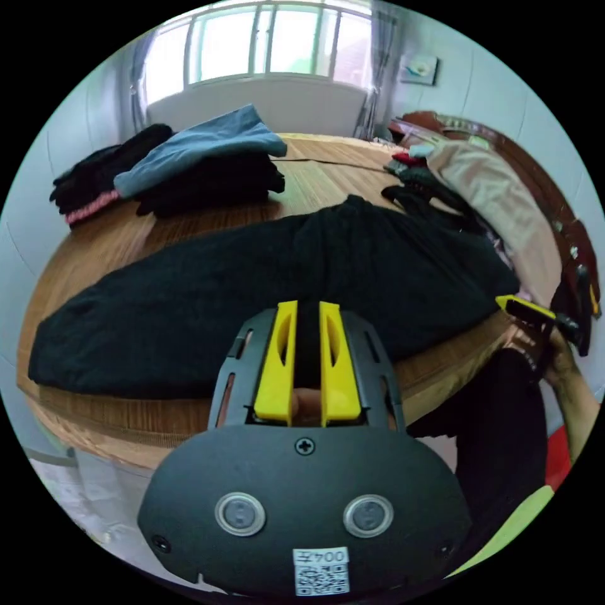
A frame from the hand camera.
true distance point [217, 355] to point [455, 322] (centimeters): 37.0
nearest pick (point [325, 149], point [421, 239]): point [421, 239]
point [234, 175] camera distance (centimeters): 33.1
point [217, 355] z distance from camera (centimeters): 18.2
